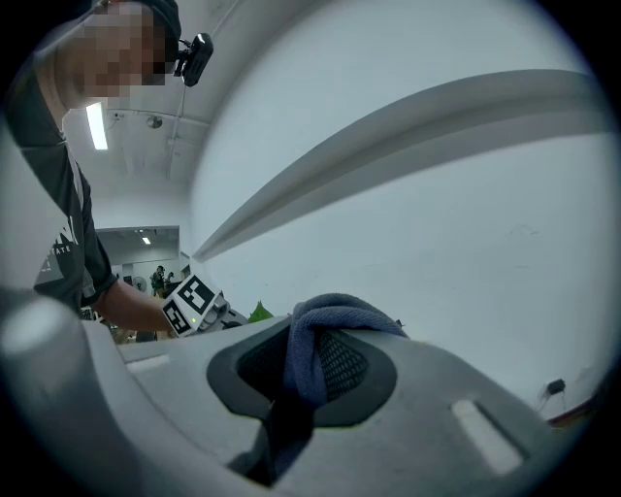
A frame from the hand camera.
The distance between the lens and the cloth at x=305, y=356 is 8.2 cm.
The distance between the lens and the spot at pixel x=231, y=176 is 91.9 cm.
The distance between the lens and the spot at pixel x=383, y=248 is 49.4 cm.
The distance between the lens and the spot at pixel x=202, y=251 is 203.8 cm.
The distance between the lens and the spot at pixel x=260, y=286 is 106.1 cm.
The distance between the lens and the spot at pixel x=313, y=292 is 72.2 cm.
